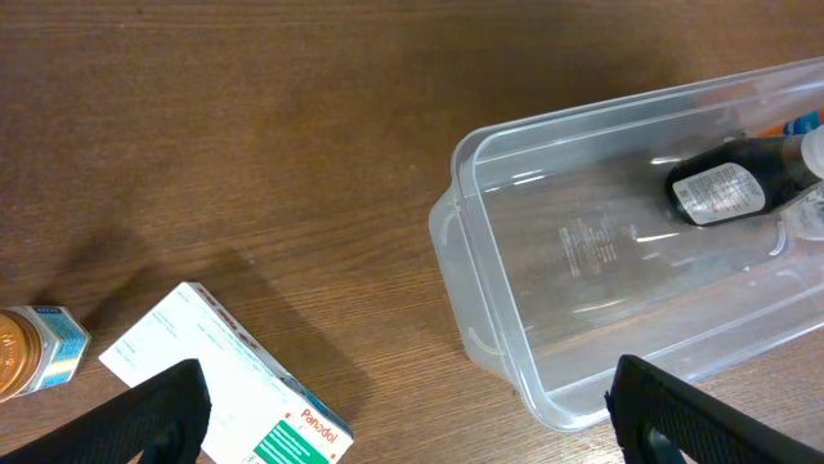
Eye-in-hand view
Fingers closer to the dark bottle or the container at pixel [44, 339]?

the container

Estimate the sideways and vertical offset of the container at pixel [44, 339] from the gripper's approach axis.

left by 16.3 cm / down by 5.1 cm

